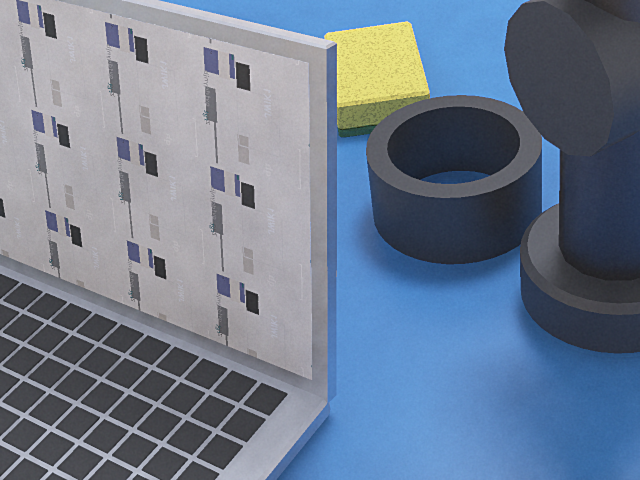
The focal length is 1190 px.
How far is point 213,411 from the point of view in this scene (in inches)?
23.32

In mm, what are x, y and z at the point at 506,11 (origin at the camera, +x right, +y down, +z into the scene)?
(139, -170, 887)

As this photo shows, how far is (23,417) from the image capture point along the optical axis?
1.988ft

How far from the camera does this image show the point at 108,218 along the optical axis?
627 mm

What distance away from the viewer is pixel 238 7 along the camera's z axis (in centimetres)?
94.1

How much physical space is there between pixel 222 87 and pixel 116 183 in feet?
0.331

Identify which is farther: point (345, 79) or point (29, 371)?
point (345, 79)

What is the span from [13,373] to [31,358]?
0.012 metres

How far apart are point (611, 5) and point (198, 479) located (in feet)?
0.930

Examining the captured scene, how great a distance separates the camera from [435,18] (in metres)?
0.891

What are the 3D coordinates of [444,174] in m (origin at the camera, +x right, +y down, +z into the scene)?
(0.077, -0.041, 0.743)

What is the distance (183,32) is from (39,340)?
0.670ft

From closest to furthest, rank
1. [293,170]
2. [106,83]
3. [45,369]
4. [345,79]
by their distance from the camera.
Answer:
1. [293,170]
2. [106,83]
3. [45,369]
4. [345,79]

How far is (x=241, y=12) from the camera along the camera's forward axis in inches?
36.77

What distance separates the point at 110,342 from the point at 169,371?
0.141 ft

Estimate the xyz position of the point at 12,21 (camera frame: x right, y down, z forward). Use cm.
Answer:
(-15.5, -11.0, 60.4)

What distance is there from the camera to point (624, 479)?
550mm

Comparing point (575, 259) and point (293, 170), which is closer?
point (293, 170)

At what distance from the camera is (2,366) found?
25.07 inches

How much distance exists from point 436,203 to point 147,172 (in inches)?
6.32

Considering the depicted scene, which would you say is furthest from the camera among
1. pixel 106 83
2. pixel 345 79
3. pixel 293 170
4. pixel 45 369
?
pixel 345 79

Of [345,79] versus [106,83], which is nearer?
[106,83]

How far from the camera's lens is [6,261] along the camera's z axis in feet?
2.291
